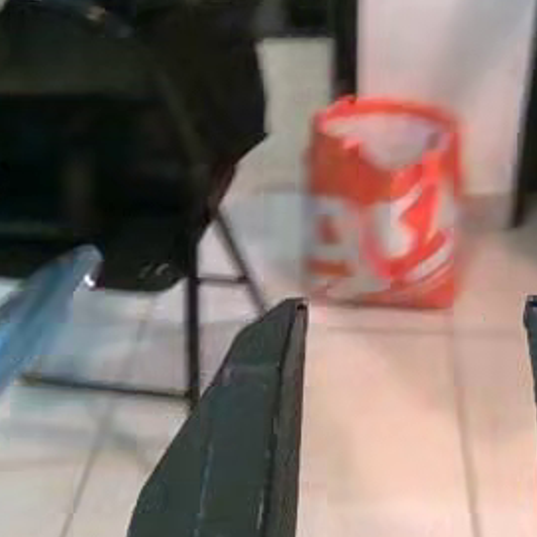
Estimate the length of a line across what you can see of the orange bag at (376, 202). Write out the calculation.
True span ≈ 24.2 cm
Edge pixels: (311, 201), (459, 204)
Span in pixels = √((459 − 311)² + (204 − 201)²) = 148 px
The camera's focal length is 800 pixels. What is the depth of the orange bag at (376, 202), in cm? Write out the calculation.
Distance from the camera = focal length × true span ÷ span in pixels = 800 × 24.2 ÷ 148 = 130.8 cm
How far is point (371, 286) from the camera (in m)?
1.341
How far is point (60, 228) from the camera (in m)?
0.914
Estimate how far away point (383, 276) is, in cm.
132.6
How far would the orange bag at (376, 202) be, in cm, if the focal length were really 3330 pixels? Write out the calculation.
Distance from the camera = focal length × true span ÷ span in pixels = 3330 × 24.2 ÷ 148 = 544.5 cm
